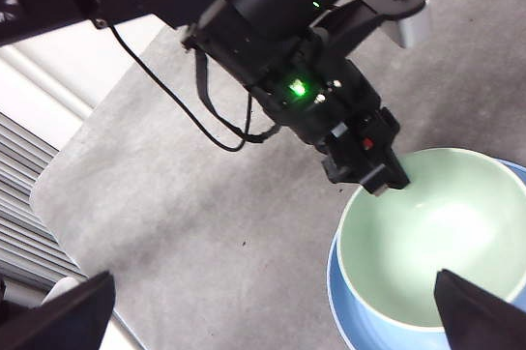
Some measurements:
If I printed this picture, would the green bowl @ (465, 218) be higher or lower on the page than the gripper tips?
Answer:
Higher.
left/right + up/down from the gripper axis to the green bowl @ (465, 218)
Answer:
Right: 6.2 inches, down: 3.5 inches.
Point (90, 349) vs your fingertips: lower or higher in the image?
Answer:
Lower.
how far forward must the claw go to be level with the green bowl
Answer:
8.7 inches.
